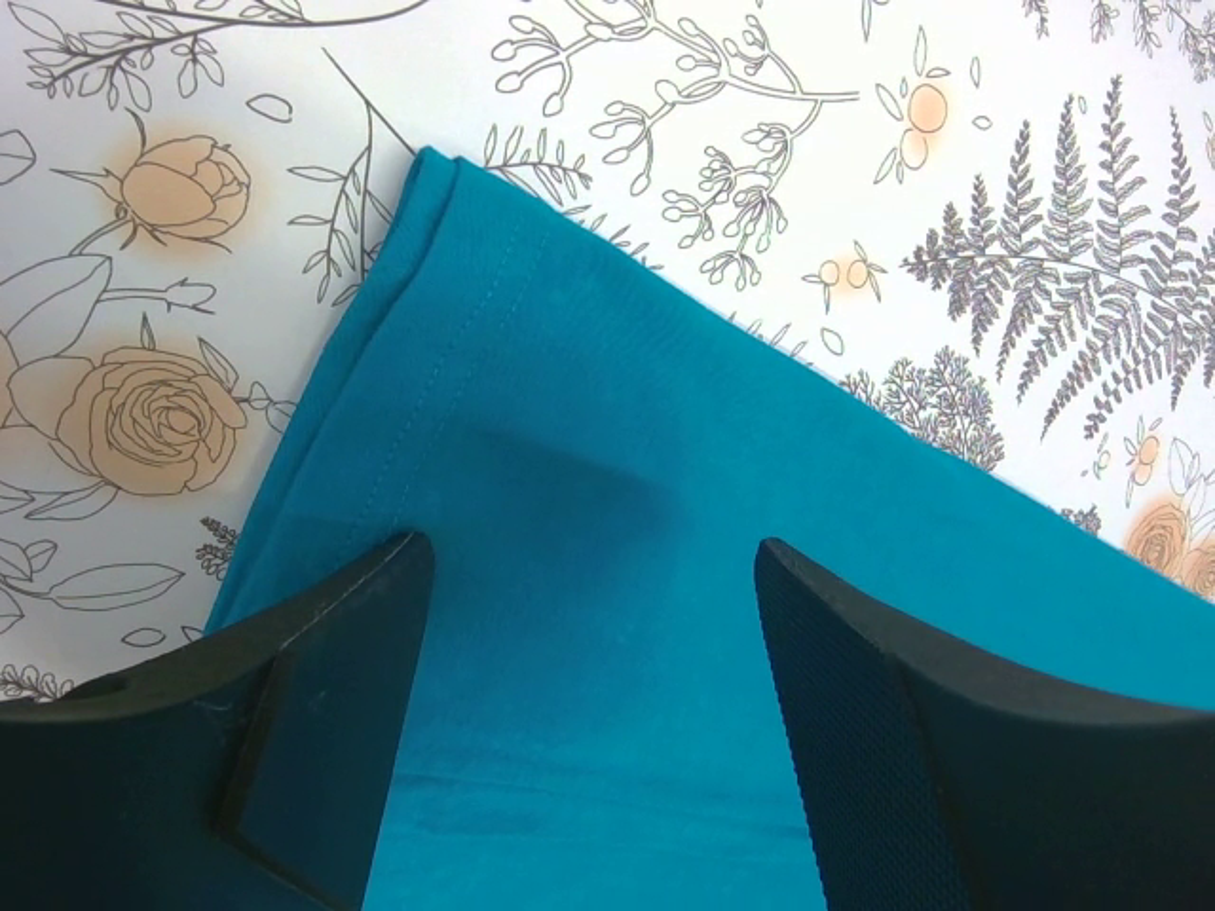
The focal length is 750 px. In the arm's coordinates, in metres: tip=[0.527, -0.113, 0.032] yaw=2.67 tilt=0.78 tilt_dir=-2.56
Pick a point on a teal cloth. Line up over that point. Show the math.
Teal cloth: at (521, 399)
Where the gripper would land: (556, 531)
Error right in the image: about -0.008 m
Error up in the image: about 0.029 m
Image right, in the arm's axes = (cos(yaw), sin(yaw)) = (cos(2.67), sin(2.67)) = (-0.891, 0.454)
Image up, in the arm's axes = (-sin(yaw), cos(yaw)) = (-0.454, -0.891)
Move = error right * image right + error up * image up = -0.008 * (-0.891, 0.454) + 0.029 * (-0.454, -0.891) = (-0.006, -0.029) m
Target = tip + move = (0.527, -0.113) + (-0.006, -0.029) = (0.521, -0.142) m
Distance to move = sqrt((-0.006)^2 + (-0.029)^2) = 0.030 m
Lined up to begin with (within 0.02 m)? 0.030 >= 0.02, so no
